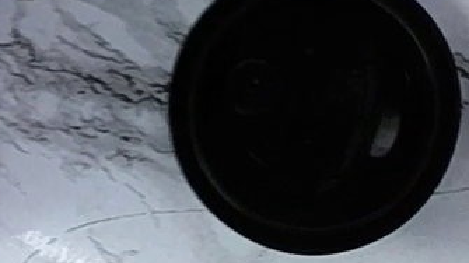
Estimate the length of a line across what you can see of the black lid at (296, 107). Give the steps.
Real size ≈ 9.0 cm
Edge pixels: (170, 107), (459, 107)
Size in pixels = 459 - 170 = 289 px
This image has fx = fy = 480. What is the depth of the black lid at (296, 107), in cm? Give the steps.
Distance from the camera = focal length * real size / size in pixels = 480 * 9.0 / 289 = 14.9 cm
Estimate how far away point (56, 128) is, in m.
0.171
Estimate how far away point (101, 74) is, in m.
0.171
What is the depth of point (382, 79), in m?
0.154
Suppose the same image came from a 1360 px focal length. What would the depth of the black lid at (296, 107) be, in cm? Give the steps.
Distance from the camera = focal length * real size / size in pixels = 1360 * 9.0 / 289 = 42.4 cm
